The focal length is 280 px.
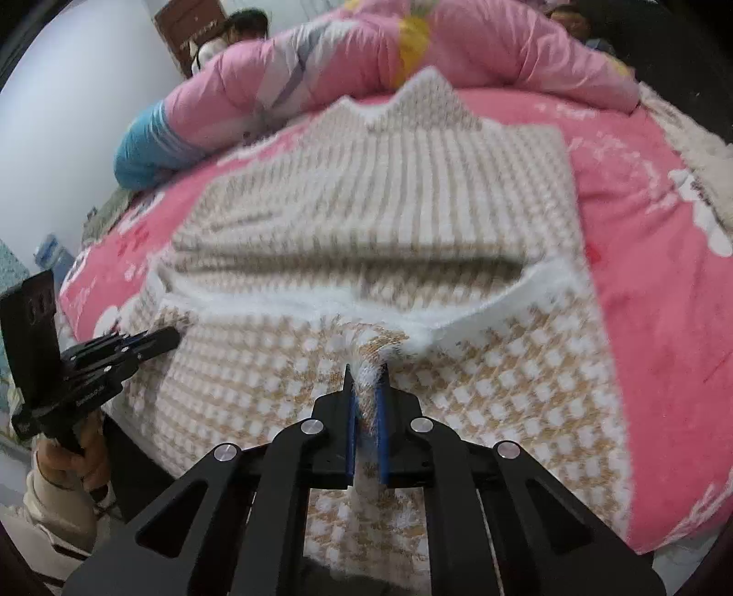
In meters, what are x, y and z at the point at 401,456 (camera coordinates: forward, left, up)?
(0.069, -0.010, -0.042)

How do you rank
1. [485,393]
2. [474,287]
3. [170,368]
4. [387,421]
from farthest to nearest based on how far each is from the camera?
1. [170,368]
2. [474,287]
3. [485,393]
4. [387,421]

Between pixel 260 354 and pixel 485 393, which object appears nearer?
pixel 485 393

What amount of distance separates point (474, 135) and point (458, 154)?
1.59 inches

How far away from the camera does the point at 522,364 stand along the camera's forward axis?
126 millimetres

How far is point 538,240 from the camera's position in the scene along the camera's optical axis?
15.1 cm

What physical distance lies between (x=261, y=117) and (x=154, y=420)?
701mm

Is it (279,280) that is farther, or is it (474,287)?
(279,280)

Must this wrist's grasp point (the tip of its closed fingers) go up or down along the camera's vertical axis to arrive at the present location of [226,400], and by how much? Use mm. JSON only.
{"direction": "down", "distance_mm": 24}

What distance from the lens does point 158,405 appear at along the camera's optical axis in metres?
0.169

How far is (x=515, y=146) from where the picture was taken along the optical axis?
0.657 ft

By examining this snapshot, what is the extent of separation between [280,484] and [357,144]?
292mm

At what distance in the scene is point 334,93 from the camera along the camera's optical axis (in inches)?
20.02

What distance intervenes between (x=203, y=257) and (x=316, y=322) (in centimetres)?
18.3

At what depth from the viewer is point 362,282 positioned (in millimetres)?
188

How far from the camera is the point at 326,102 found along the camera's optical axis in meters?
0.531

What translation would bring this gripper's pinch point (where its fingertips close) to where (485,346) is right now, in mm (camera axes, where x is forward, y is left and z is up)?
(6, -61, 15)

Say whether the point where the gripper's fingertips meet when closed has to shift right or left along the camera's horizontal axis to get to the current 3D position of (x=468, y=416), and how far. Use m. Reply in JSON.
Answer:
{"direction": "right", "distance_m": 0.050}

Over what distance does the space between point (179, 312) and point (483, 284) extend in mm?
241

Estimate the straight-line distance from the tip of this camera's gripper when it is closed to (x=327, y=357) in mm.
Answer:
30

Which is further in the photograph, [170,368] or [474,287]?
[170,368]

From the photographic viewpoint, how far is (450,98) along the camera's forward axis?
0.255 m

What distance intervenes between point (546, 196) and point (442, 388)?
15.7cm

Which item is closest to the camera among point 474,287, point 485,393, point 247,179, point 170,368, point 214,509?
point 214,509

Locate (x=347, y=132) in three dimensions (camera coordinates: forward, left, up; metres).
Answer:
(0.327, 0.023, 0.229)

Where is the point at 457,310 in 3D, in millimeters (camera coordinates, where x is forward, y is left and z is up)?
(155, -53, -4)

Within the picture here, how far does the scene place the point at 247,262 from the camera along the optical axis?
229mm
